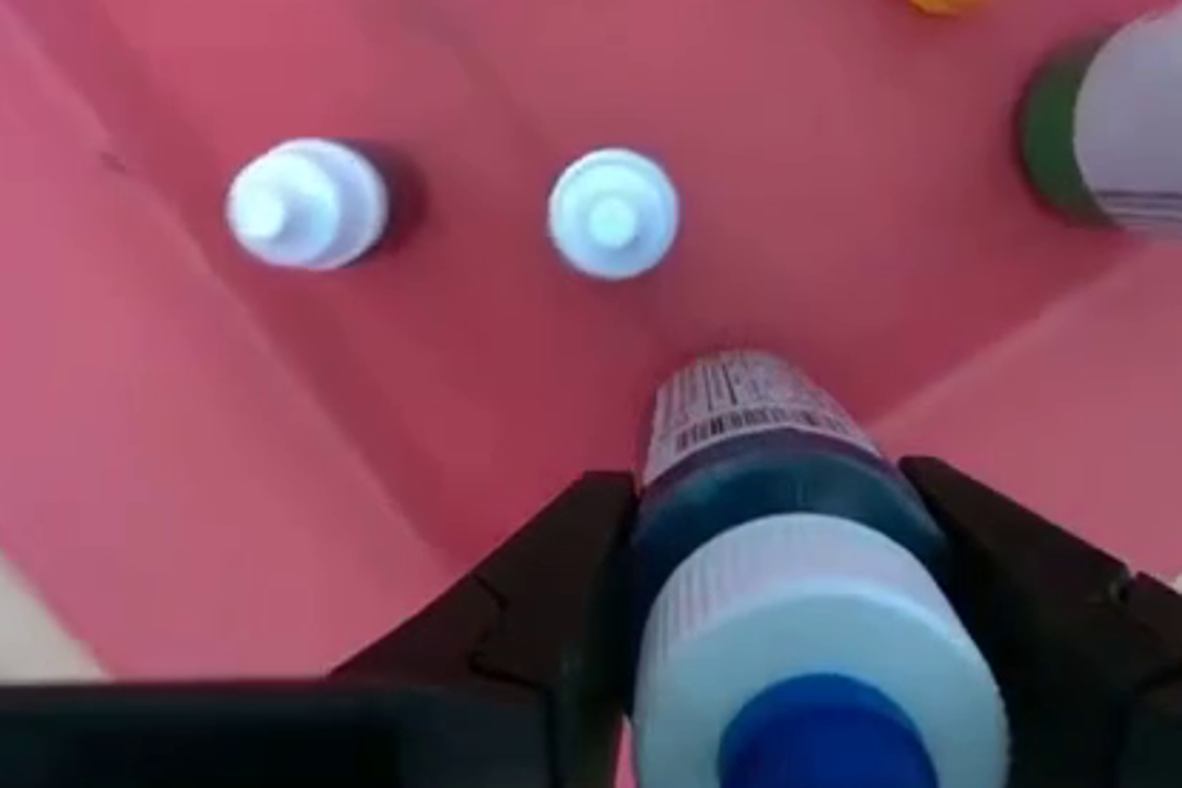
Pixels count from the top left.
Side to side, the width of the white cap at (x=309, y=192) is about 2.2 centimetres.
